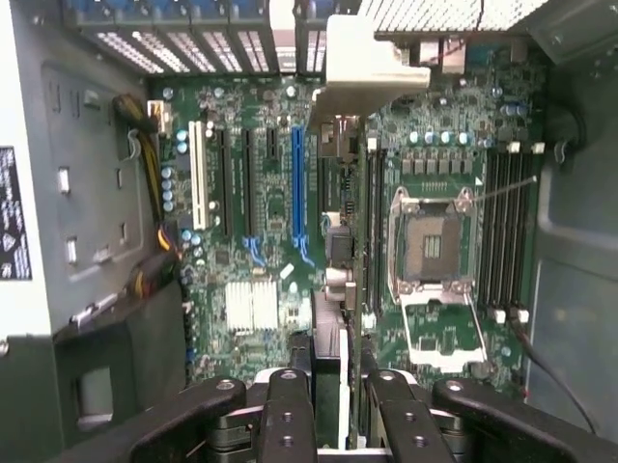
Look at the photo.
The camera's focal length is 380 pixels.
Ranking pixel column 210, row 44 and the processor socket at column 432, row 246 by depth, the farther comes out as the processor socket at column 432, row 246.
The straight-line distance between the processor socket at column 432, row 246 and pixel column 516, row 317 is 9.5 centimetres.
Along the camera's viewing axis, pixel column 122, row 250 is 26.6 centimetres out.
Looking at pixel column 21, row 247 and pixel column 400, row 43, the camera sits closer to pixel column 21, row 247.
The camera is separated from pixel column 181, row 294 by 33.0 centimetres.
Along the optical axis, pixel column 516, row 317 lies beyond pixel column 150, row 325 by 7.5 centimetres.
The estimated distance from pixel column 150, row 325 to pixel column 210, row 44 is 18.6 centimetres.
